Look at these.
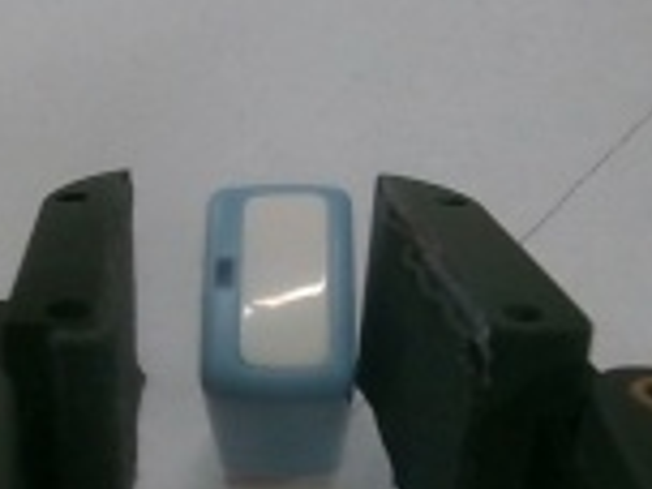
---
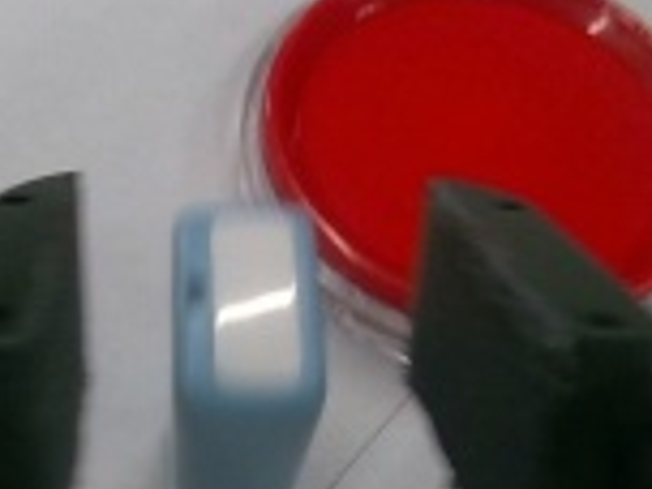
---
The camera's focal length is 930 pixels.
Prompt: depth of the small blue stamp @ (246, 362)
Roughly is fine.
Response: Roughly 9cm

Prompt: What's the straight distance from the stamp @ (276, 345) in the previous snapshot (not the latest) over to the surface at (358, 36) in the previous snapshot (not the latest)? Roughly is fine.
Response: Roughly 10cm

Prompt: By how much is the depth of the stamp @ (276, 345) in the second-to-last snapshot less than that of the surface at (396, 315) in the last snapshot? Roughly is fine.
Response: 6cm

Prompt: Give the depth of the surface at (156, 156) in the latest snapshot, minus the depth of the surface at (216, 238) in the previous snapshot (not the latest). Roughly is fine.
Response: 8cm

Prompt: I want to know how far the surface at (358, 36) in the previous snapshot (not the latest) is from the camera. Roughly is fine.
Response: Roughly 18cm

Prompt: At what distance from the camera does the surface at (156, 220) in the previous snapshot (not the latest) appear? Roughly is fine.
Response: Roughly 16cm

